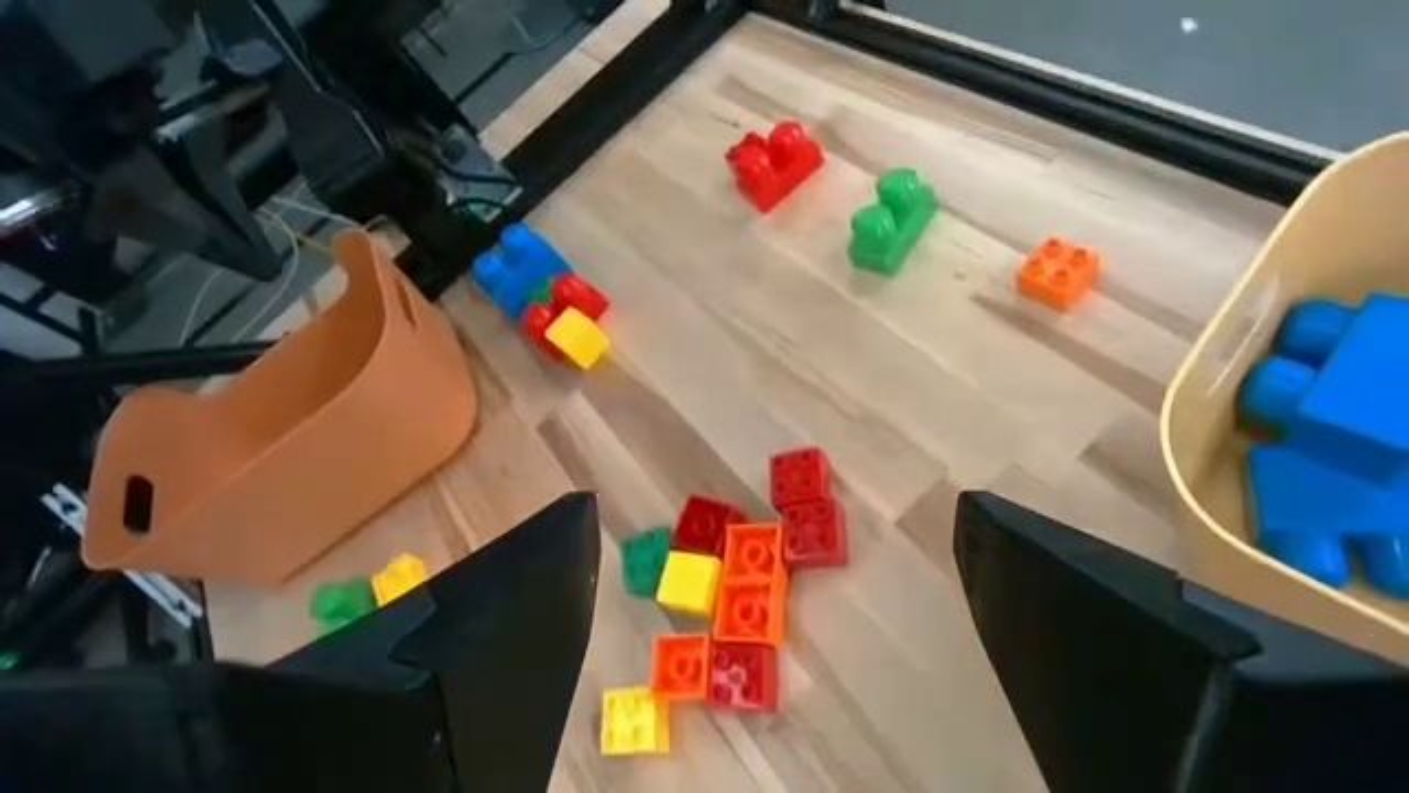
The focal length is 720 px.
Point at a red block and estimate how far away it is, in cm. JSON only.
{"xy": [776, 161], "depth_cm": 54.1}
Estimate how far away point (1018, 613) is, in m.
0.088
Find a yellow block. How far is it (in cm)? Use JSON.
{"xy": [632, 708], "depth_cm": 38.3}
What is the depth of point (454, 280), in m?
0.681
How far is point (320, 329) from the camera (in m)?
0.581
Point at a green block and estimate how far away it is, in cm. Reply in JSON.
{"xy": [888, 223], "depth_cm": 45.5}
